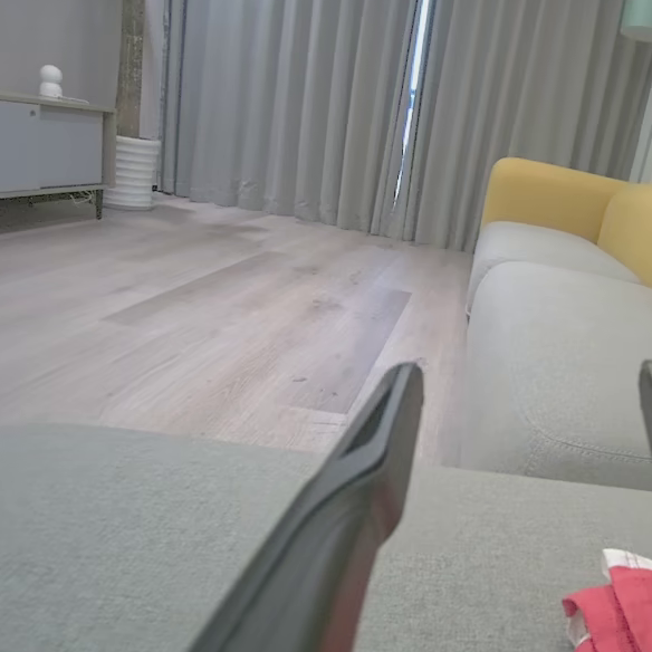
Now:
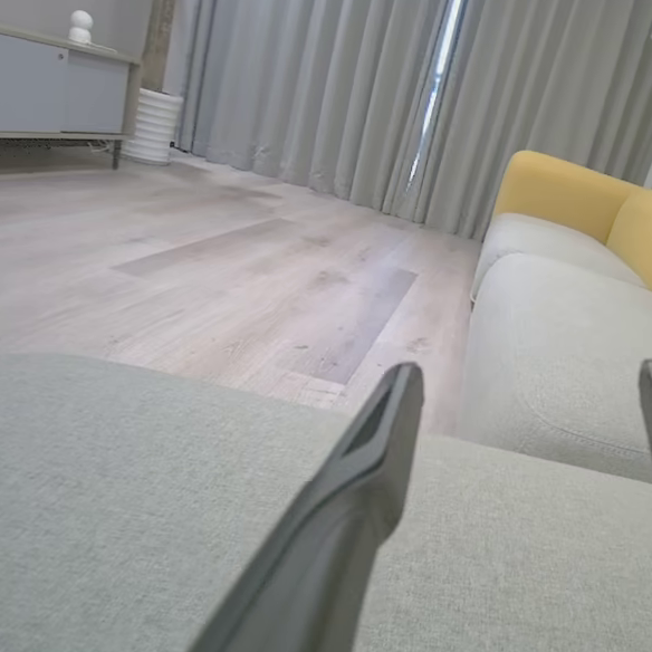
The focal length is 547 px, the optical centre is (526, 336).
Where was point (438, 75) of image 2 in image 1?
[412, 92]
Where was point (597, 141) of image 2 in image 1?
[578, 141]
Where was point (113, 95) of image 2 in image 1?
[89, 146]
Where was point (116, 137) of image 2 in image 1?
[97, 187]
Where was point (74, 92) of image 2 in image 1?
[49, 146]
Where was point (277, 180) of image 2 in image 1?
[262, 213]
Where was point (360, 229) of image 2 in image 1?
[349, 253]
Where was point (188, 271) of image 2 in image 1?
[178, 315]
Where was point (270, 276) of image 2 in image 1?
[262, 310]
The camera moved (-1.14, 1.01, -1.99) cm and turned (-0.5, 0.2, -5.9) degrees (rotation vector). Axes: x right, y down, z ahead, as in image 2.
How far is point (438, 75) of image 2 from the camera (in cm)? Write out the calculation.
In image 1: (412, 92)
Lens distortion: small
Corrected for the turn = (412, 92) rotated by (0.5, -0.2, 5.9) degrees = (436, 76)
Shift in x = 436 - 438 = -2 px, too small to triangulate
Estimated depth: about 339.0 cm
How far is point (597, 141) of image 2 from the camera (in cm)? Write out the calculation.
In image 1: (578, 141)
Lens distortion: small
Corrected for the turn = (578, 141) rotated by (0.5, -0.2, 5.9) degrees = (596, 142)
Shift in x = 596 - 597 = -1 px, too small to triangulate
Estimated depth: about 355.7 cm
